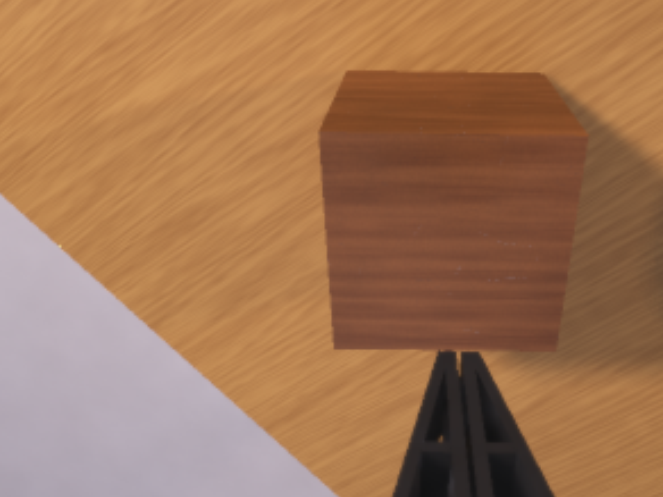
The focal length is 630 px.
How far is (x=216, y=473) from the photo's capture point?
124.4 cm

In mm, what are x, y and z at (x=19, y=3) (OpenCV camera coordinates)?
(-94, -75, 212)

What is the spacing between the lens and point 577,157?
0.14 metres

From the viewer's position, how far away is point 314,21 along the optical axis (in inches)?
7.93

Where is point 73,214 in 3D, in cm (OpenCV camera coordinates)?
(-9.2, -1.2, 24.6)

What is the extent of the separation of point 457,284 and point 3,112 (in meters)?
0.17

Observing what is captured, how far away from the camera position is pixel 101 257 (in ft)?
0.83

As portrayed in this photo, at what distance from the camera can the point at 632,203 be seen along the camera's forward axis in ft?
0.70

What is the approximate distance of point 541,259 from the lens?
15.9cm

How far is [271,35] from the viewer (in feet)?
0.67

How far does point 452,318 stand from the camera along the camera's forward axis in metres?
0.17
